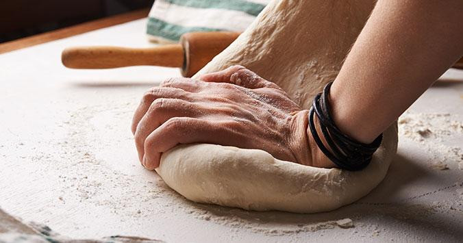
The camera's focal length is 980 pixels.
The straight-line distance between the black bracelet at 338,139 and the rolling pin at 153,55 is 15.9 inches.
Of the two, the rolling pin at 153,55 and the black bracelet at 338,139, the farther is the rolling pin.
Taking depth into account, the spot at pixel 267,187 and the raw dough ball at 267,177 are 0.3 inches apart.
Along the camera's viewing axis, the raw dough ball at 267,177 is 30.1 inches out.
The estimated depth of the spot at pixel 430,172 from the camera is 34.2 inches.
